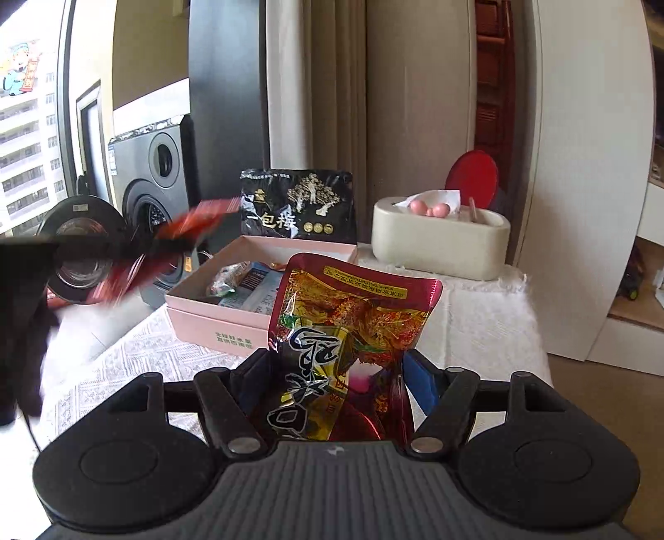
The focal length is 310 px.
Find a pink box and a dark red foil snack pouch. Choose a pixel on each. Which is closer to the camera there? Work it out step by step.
Pink box: pixel (231, 330), depth ≈ 31.9 cm
Dark red foil snack pouch: pixel (340, 398), depth ≈ 11.9 cm
Comparison: 11.9 < 31.9
Answer: dark red foil snack pouch
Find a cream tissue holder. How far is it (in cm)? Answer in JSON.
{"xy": [462, 248], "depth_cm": 46.6}
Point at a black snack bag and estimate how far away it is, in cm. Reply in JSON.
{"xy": [310, 203], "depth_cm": 55.0}
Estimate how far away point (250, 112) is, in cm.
60.6
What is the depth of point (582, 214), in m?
0.745
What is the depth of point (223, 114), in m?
0.660
